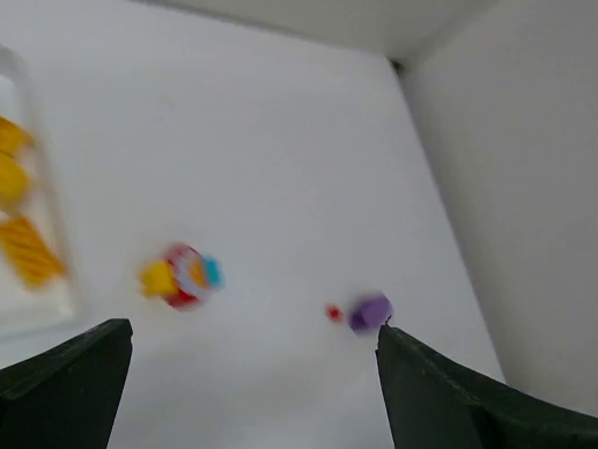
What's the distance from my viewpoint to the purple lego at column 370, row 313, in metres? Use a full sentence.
The purple lego at column 370, row 313 is at a depth of 0.620 m.
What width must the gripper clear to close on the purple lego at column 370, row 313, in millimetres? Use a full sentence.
Side to side, the width of the purple lego at column 370, row 313 is about 63 mm.
